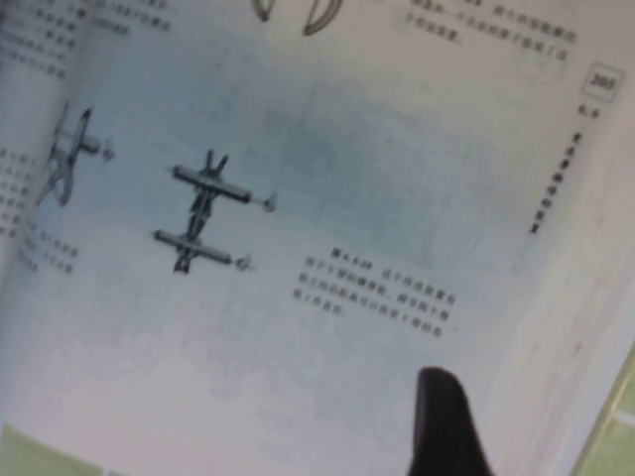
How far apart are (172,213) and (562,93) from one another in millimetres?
120

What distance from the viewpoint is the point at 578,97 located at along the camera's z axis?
0.557 ft

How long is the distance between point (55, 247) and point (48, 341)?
0.032 metres

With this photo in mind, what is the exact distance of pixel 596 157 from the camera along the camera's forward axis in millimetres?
171

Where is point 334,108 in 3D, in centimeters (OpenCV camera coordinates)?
(0.6, -4.2, 17.8)

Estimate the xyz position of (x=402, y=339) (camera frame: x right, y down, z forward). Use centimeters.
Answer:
(2.6, 2.7, 18.3)

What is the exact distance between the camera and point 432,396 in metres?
0.101

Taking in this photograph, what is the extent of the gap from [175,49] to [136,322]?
3.39 inches

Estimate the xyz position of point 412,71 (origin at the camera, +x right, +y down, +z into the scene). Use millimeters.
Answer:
(28, -52, 176)

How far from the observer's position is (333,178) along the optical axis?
181 millimetres

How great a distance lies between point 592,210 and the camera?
17.2 cm

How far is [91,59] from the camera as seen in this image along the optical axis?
0.630 feet

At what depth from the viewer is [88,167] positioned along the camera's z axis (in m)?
0.194

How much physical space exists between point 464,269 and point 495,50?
0.208 feet

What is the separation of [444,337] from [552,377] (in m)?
0.033

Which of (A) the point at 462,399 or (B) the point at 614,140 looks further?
(B) the point at 614,140

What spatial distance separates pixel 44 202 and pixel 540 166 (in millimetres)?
157

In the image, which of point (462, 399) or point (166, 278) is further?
point (166, 278)

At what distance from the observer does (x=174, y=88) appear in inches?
7.22

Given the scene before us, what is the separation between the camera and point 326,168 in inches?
7.13
